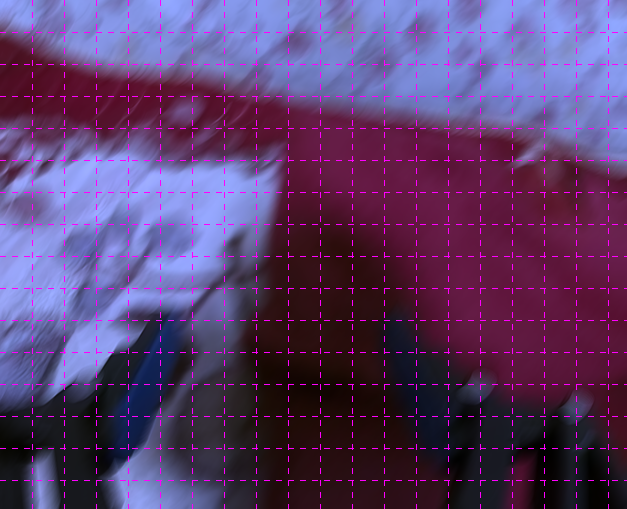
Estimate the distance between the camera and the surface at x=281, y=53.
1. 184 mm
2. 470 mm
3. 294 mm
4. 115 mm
3. 294 mm
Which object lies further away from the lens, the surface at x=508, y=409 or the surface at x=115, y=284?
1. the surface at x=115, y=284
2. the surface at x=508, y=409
1. the surface at x=115, y=284
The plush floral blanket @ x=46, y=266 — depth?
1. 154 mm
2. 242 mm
1. 154 mm
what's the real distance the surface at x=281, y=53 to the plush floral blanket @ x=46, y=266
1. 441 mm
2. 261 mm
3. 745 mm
2. 261 mm
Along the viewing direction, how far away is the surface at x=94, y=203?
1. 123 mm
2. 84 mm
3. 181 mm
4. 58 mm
3. 181 mm
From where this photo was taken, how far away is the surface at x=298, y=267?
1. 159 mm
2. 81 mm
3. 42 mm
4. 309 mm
1. 159 mm
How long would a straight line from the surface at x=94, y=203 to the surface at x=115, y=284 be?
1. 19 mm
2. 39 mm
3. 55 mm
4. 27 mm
3. 55 mm
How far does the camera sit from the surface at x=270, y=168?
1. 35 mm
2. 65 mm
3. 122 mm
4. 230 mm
4. 230 mm
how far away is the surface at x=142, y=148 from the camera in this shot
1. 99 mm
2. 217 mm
2. 217 mm
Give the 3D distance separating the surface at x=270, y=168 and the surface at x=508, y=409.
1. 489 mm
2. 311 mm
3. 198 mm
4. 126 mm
3. 198 mm
